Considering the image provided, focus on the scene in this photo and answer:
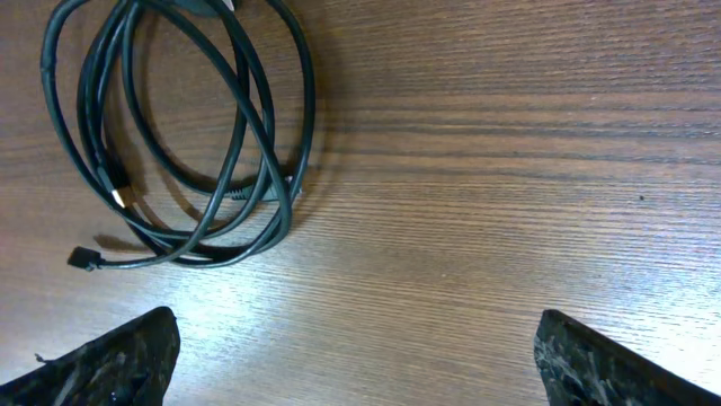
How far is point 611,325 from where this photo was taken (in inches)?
6.64

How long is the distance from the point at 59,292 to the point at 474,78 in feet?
1.210

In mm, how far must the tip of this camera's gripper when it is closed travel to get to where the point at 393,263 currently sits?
106

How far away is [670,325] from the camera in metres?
0.160

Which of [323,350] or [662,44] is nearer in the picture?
[662,44]

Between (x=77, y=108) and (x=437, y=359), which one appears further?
(x=77, y=108)

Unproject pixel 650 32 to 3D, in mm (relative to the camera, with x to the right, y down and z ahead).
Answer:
(114, -66, 141)

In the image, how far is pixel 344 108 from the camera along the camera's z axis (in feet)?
0.623

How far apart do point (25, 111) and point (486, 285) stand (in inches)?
13.72

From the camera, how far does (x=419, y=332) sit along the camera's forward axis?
0.666 ft

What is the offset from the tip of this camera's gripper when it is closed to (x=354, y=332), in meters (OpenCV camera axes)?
(-0.002, 0.043, 0.123)

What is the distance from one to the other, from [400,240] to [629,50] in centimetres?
12.8

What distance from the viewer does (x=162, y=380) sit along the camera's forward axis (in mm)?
88

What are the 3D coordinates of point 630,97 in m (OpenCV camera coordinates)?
(0.111, -0.042, 0.147)

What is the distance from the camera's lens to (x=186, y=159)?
232mm

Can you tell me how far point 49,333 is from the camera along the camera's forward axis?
0.331 meters

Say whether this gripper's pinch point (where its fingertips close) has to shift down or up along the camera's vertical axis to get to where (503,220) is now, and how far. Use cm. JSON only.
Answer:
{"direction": "up", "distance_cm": 2.6}

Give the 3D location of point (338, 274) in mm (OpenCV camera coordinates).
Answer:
(-11, 42, 213)

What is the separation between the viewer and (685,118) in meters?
0.143

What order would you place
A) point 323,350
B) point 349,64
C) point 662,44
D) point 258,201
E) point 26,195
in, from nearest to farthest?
1. point 662,44
2. point 349,64
3. point 258,201
4. point 323,350
5. point 26,195

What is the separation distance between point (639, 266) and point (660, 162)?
4.6 centimetres

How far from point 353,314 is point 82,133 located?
0.690 ft

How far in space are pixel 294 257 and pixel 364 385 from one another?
0.089 metres

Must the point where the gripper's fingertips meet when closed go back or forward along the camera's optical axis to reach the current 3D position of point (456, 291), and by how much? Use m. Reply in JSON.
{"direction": "forward", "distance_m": 0.096}

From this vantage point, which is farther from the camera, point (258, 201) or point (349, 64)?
point (258, 201)

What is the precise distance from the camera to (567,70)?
0.501ft

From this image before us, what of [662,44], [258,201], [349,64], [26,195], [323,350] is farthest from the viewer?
[26,195]
